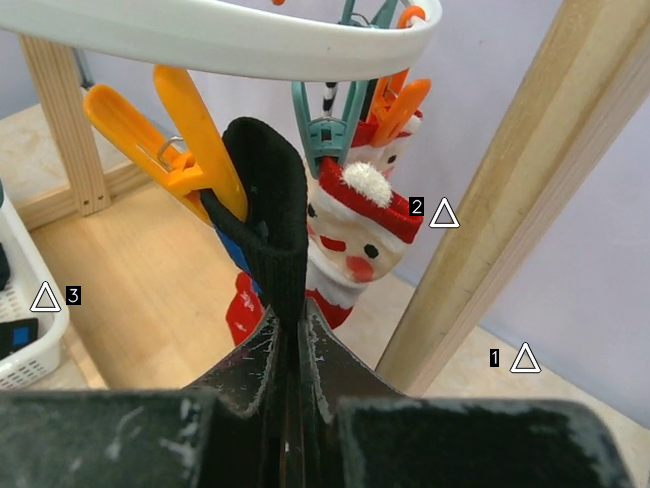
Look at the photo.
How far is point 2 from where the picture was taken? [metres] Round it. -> 0.55
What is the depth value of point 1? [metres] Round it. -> 0.58
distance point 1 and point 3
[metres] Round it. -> 0.58
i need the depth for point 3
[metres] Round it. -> 0.46
